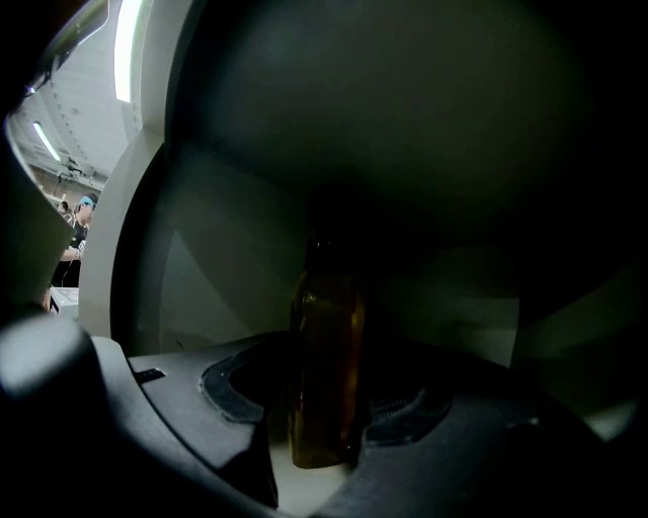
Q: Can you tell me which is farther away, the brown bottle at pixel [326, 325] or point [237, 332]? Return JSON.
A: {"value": "point [237, 332]"}
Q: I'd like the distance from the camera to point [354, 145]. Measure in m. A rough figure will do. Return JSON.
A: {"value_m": 0.09}
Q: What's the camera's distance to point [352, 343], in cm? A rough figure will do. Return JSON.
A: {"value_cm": 8}
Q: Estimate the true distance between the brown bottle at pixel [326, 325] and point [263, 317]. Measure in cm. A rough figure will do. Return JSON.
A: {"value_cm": 8}
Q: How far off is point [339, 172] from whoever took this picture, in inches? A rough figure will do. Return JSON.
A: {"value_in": 5}
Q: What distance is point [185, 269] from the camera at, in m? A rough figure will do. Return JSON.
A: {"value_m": 0.09}
